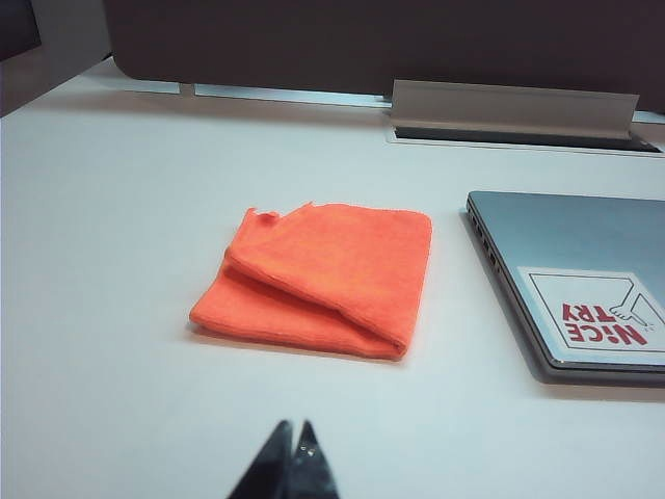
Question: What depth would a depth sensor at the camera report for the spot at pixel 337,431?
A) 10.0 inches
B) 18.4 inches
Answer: A

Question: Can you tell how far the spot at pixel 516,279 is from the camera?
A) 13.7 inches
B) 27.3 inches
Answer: A

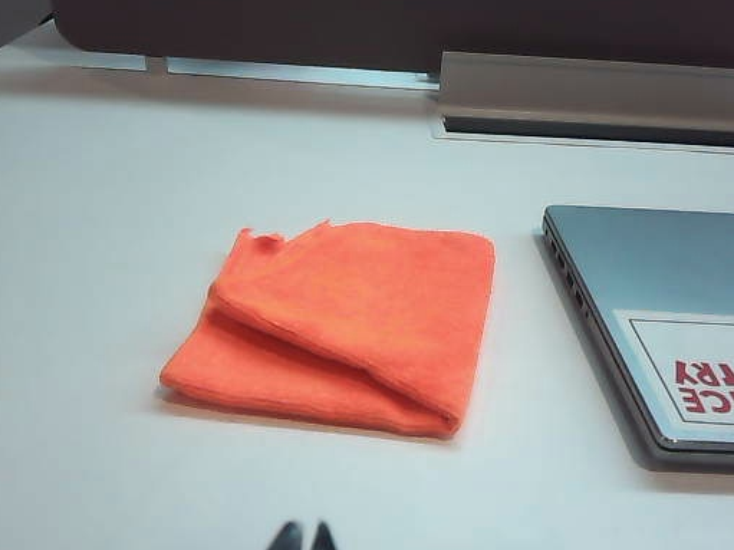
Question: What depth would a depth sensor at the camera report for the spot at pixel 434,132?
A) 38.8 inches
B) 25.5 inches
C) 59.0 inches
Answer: B

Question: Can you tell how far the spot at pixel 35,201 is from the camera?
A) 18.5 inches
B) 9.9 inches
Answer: A

